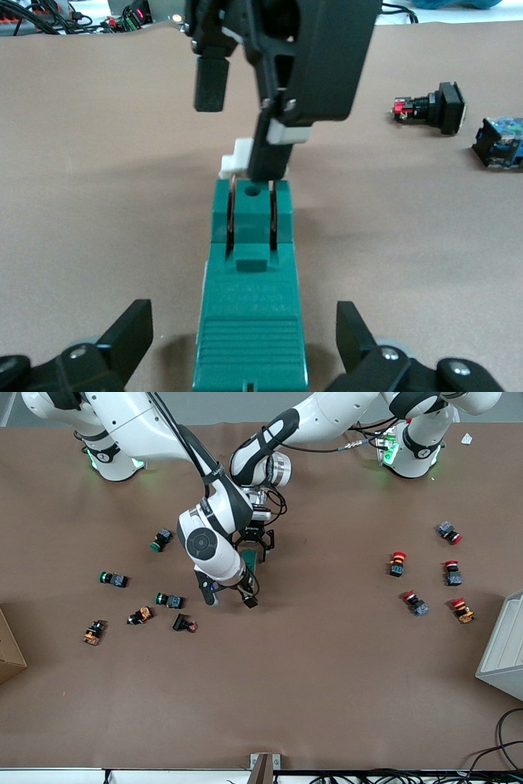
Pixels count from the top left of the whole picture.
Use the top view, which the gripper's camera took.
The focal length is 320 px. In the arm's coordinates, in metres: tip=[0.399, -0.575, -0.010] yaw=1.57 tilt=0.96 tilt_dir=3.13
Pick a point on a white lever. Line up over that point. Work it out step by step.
White lever: pixel (237, 159)
Spot straight below the gripper: (244, 319)
Error right in the picture ~ -0.004 m
Error up in the picture ~ 0.069 m
Picture right, in the arm's axes = (cos(yaw), sin(yaw)) = (cos(1.57), sin(1.57)) = (0.001, 1.000)
Picture up, in the arm's axes = (-sin(yaw), cos(yaw)) = (-1.000, 0.001)
Move = error right * picture right + error up * picture up = -0.004 * (0.001, 1.000) + 0.069 * (-1.000, 0.001) = (-0.069, -0.004) m
Goal = tip + move = (0.399, -0.575) + (-0.069, -0.004) = (0.330, -0.579) m
Distance to move = sqrt((-0.069)**2 + (-0.004)**2) = 0.069 m
Lined up before the move (within 0.02 m)? 0.069 >= 0.02, so no
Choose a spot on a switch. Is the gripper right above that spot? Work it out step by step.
Switch: pixel (252, 303)
Spot straight below the gripper: (244, 319)
Error right in the picture ~ 0.005 m
Error up in the picture ~ -0.011 m, after correcting for the viewing angle (in raw pixels, the point is above the landing spot)
Picture right, in the arm's axes = (cos(yaw), sin(yaw)) = (cos(1.57), sin(1.57)) = (0.001, 1.000)
Picture up, in the arm's axes = (-sin(yaw), cos(yaw)) = (-1.000, 0.001)
Move = error right * picture right + error up * picture up = 0.005 * (0.001, 1.000) + (-0.011) * (-1.000, 0.001) = (0.011, 0.005) m
Goal = tip + move = (0.399, -0.575) + (0.011, 0.005) = (0.410, -0.570) m
Distance to move = sqrt(0.011**2 + 0.005**2) = 0.012 m
Lined up (within 0.02 m)? 0.012 < 0.02, so yes
